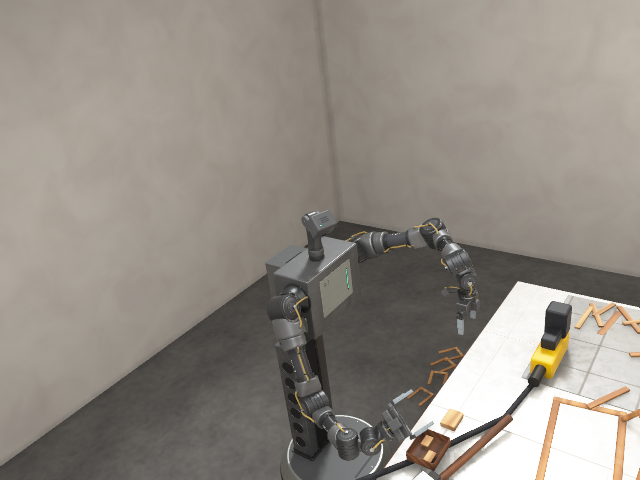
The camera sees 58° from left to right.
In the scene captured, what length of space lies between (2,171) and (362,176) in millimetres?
3177

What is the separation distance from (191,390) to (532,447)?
2353 millimetres

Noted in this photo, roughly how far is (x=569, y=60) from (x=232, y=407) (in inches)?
127.28

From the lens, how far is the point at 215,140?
4.30 metres

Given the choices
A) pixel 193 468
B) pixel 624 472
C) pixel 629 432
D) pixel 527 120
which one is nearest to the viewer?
pixel 624 472

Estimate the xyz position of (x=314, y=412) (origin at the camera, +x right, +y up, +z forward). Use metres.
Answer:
(-0.020, -0.629, 2.118)

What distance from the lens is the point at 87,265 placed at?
142.25 inches

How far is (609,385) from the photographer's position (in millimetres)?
2303

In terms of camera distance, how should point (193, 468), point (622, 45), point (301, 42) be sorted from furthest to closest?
point (301, 42) > point (622, 45) > point (193, 468)

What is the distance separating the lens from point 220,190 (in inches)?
174.63

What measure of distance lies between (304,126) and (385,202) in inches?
41.03

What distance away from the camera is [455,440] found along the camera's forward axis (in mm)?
2119

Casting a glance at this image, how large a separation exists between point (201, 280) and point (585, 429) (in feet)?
9.86

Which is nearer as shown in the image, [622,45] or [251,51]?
[622,45]

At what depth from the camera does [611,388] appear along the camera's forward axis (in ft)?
7.50

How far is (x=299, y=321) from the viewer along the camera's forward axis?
7.120 feet

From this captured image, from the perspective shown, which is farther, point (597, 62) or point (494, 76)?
point (494, 76)

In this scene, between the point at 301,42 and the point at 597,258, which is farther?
the point at 301,42

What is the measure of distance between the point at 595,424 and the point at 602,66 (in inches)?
106.12

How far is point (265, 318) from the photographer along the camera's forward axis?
444.4 cm

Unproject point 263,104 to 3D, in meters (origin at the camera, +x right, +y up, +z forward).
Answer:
(-0.453, 1.087, 4.656)

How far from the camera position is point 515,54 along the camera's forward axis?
419.1 cm

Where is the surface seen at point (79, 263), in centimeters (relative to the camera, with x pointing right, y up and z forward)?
(-147.7, -14.4, 356.5)
